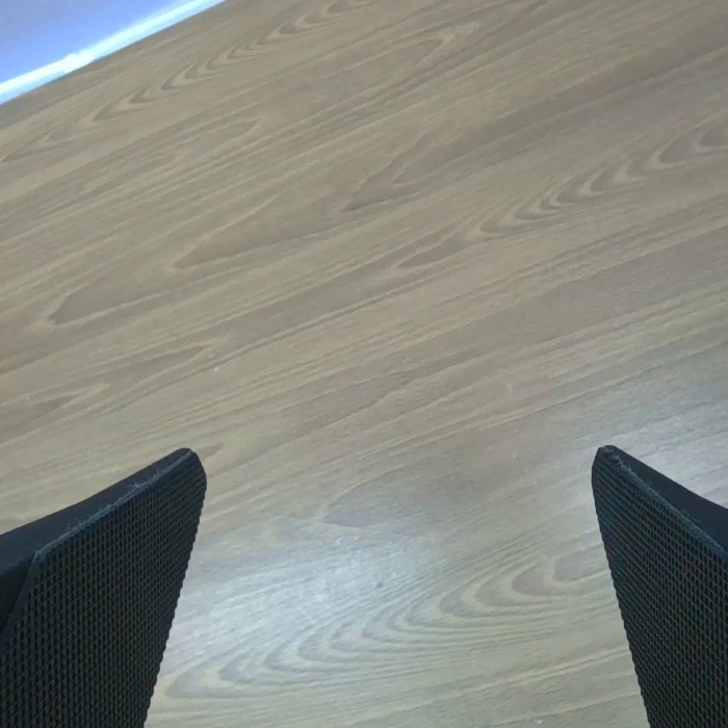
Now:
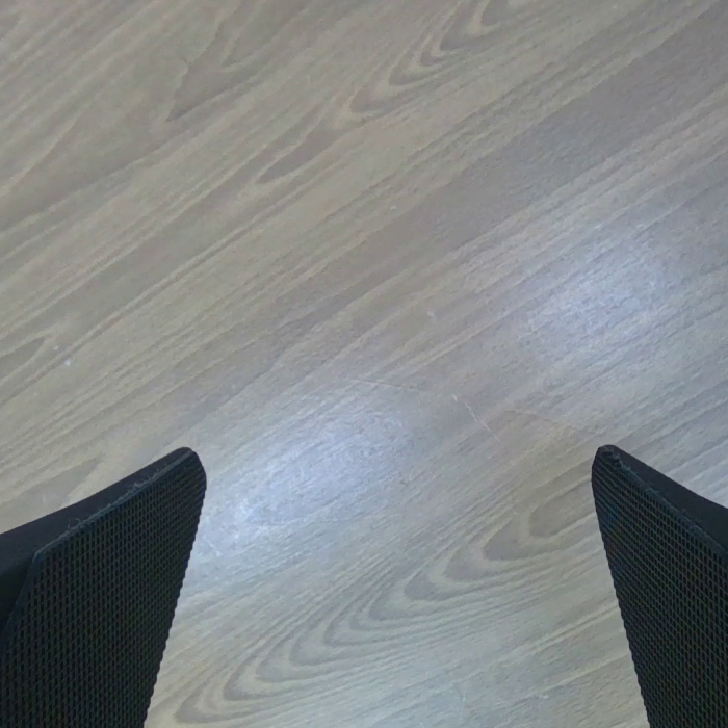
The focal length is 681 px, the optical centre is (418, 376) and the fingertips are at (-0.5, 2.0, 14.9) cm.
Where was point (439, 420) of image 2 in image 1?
[498, 470]
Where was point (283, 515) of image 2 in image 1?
[353, 520]
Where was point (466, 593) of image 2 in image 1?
[490, 616]
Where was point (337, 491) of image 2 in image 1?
[401, 510]
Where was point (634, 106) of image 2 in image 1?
[695, 266]
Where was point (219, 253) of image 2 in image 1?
[356, 311]
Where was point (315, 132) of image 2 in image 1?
[450, 240]
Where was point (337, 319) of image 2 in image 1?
[435, 377]
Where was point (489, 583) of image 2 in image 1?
[511, 612]
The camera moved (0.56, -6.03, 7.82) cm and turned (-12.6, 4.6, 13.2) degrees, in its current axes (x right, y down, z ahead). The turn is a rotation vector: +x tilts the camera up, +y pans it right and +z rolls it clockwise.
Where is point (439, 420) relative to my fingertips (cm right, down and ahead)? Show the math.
Same point in image 1: (498, 470)
Lens distortion: small
Without the rotation = (498, 470) rotated by (12.6, -4.6, -13.2) degrees = (445, 306)
Parallax in y = 306 - 420 = -114 px
Pixels from centre = 306 - 376 = -70 px
Depth = (focal length * move down - pixels from centre * move ahead) / parallax = (681 * (-6.03) - (-70) * 7.82) / (-114) = (-4106.43 - (-547.4)) / (-114) = -3559.03 / (-114) = 31.2 cm
Right of the camera = (x - centre x) * depth / focal length = (439 - 418) * 31.2 / 681 = 1.0 cm
Down from the camera = (y - centre y) * depth / focal length = (420 - 376) * 31.2 / 681 = 2.0 cm
Offset = (right, down, depth) - fingertips = (1.0, 2.0, 31.2) - (-0.5, 2.0, 14.9) = (1.5, 0.0, 16.3) cm
If I closed now, would that point be between the fingertips? no
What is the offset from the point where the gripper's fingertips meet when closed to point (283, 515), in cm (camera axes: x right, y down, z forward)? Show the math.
Same point in image 1: (353, 520)
Lens distortion: small
Without the rotation = (353, 520) rotated by (12.6, -4.6, -13.2) degrees = (317, 387)
Parallax in y = 387 - 515 = -128 px
Pixels from centre = 387 - 376 = 11 px
Depth = (focal length * move down - pixels from centre * move ahead) / parallax = (681 * (-6.03) - 11 * 7.82) / (-128) = (-4106.43 - 86.02) / (-128) = -4192.45 / (-128) = 32.8 cm
Right of the camera = (x - centre x) * depth / focal length = (283 - 418) * 32.8 / 681 = -6.5 cm
Down from the camera = (y - centre y) * depth / focal length = (515 - 376) * 32.8 / 681 = 6.7 cm
Offset = (right, down, depth) - fingertips = (-6.5, 6.7, 32.8) - (-0.5, 2.0, 14.9) = (-6.0, 4.7, 17.9) cm
If I closed now, would that point be between the fingertips? no
